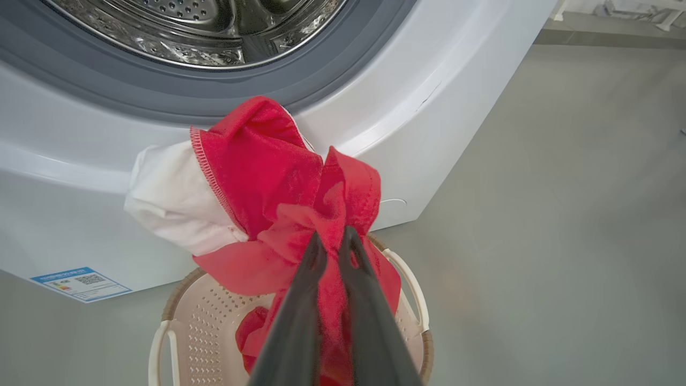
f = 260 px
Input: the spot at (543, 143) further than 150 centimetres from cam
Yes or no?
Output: No
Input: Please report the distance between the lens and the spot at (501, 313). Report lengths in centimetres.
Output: 43.2 centimetres
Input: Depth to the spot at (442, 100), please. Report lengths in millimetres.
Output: 269 millimetres
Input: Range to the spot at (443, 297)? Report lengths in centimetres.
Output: 43.8 centimetres
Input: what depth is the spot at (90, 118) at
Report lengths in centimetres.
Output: 18.1 centimetres
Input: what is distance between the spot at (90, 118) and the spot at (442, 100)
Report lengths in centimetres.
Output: 30.3 centimetres
